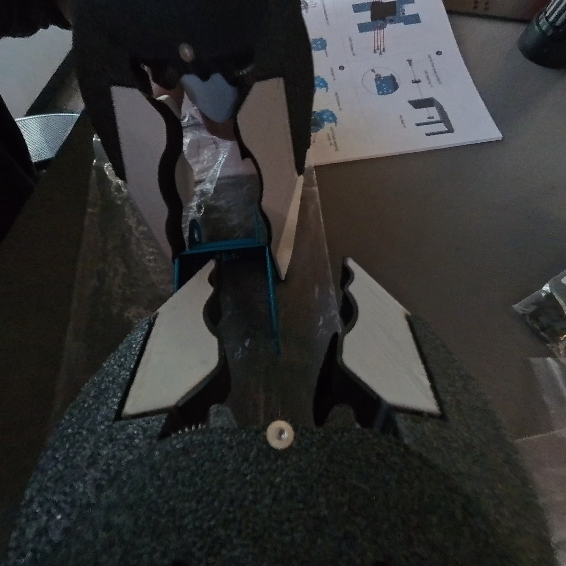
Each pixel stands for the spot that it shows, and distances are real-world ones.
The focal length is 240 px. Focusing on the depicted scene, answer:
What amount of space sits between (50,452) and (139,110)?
0.434ft

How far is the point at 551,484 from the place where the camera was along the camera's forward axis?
0.123 meters

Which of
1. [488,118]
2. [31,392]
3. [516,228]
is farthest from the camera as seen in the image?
[488,118]

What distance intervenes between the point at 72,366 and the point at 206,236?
118 millimetres

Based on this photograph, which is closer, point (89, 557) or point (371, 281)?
point (89, 557)

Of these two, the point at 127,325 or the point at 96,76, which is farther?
the point at 127,325

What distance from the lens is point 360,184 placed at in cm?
18.3

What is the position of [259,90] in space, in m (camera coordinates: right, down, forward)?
(-0.011, -0.086, 0.106)

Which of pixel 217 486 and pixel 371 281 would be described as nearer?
pixel 217 486

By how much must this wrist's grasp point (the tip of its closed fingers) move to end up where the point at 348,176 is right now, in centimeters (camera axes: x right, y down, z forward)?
(5.2, -6.8, 3.3)

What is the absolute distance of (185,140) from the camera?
201 mm

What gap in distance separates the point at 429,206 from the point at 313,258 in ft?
0.313

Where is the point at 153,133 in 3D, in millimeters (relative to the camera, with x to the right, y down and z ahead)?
(-62, -72, 115)

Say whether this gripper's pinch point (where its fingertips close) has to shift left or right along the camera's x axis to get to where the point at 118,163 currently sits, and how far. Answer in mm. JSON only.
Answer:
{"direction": "left", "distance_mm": 83}

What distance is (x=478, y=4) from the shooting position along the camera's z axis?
23.9 cm

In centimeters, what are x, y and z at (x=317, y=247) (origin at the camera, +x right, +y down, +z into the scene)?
(2.5, -2.5, 16.9)

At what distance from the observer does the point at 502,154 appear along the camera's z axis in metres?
0.187

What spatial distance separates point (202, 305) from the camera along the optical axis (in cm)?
9.5

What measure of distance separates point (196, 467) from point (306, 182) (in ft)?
0.602

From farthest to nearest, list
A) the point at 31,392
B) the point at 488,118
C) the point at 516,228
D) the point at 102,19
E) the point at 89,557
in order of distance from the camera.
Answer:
the point at 488,118 > the point at 516,228 > the point at 31,392 > the point at 102,19 > the point at 89,557

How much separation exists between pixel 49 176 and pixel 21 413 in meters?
0.177

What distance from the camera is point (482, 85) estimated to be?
0.208 m

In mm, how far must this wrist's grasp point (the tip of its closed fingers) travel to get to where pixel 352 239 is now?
56

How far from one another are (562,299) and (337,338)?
0.143 metres

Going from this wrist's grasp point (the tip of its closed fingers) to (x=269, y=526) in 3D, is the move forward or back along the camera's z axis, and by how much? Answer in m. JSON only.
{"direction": "back", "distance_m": 0.112}

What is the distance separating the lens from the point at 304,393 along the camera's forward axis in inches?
5.58

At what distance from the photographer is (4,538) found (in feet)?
0.411
